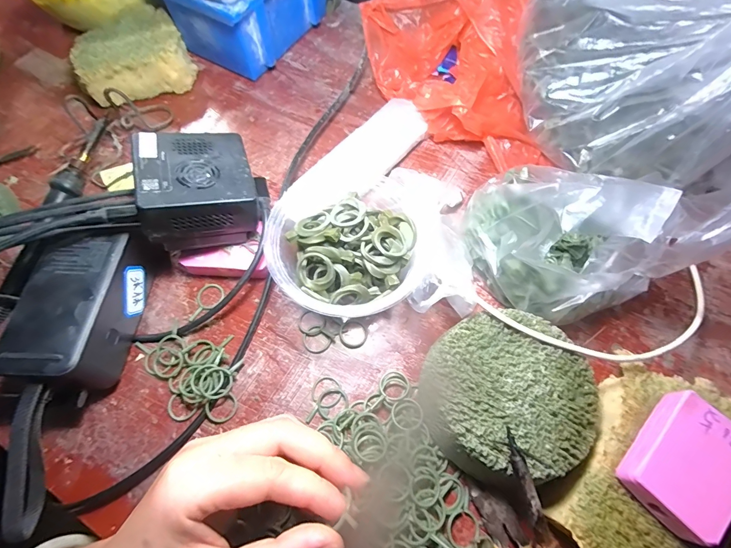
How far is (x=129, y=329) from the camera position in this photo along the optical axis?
26.6cm

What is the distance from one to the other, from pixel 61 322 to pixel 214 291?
9.8cm

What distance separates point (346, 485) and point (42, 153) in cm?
42.0

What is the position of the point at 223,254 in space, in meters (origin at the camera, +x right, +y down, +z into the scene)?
(-0.115, -0.015, 0.284)

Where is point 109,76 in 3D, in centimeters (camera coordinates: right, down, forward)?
(-25.2, -19.5, 34.8)

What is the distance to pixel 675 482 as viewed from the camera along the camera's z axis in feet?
0.605

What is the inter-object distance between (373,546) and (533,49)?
0.422 m

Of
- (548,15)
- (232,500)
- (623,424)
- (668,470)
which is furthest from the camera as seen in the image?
(548,15)

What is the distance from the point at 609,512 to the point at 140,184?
348mm

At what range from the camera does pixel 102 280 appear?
0.788ft

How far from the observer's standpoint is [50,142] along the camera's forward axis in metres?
0.352

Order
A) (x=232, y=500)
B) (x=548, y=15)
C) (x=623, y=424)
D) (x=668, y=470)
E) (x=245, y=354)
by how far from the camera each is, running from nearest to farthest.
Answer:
(x=232, y=500)
(x=668, y=470)
(x=623, y=424)
(x=245, y=354)
(x=548, y=15)

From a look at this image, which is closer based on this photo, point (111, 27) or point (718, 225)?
point (718, 225)

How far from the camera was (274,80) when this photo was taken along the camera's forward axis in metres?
0.400

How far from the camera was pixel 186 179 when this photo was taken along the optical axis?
0.246m

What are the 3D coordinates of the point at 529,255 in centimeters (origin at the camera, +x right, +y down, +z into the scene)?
(10.5, -1.2, 22.5)

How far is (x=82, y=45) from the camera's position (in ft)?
1.164

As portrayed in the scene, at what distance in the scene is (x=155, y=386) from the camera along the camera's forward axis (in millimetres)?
261

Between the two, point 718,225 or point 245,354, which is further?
point 245,354

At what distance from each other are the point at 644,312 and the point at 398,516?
9.82 inches

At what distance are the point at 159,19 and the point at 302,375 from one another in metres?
0.413

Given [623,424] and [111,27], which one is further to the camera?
[111,27]

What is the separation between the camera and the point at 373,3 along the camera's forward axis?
370 mm
